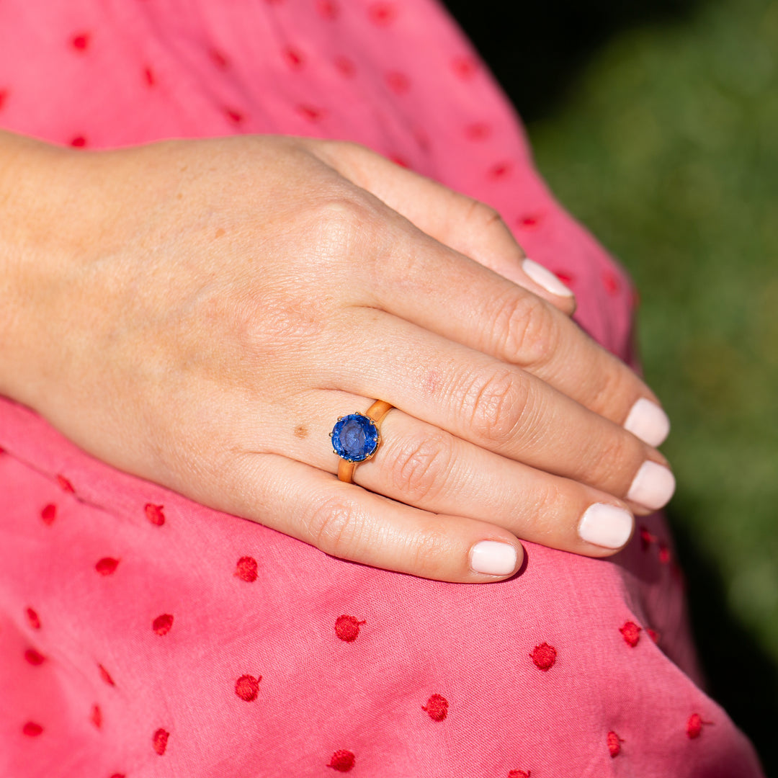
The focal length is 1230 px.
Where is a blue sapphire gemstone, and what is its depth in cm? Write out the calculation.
Position in the image: (355, 437)
Edges: (351, 461), (359, 413)
Size in pixels = √((359 - 351)² + (461 - 413)²) = 49 px
Physical size ≈ 1.1 cm
Depth = focal length × physical size / size in pixels = 1230 × 1.1 / 49 = 27.6 cm
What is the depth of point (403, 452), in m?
0.289
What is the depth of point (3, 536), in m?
0.315
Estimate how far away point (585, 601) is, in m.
0.292
